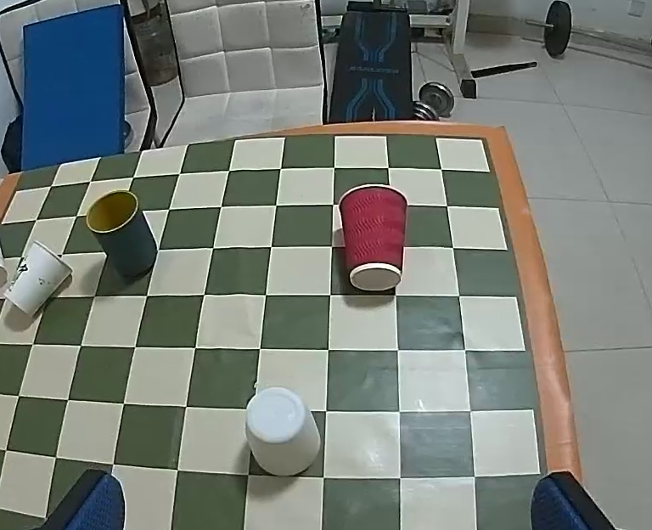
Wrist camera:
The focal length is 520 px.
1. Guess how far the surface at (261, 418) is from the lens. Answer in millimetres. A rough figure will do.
499 millimeters.
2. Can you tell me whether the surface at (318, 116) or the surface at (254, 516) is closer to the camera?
The surface at (254, 516).
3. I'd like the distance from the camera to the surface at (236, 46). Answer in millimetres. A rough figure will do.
1396 millimeters.
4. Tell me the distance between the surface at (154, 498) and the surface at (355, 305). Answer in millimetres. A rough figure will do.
352 millimeters.
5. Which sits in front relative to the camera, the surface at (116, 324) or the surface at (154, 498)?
The surface at (154, 498).
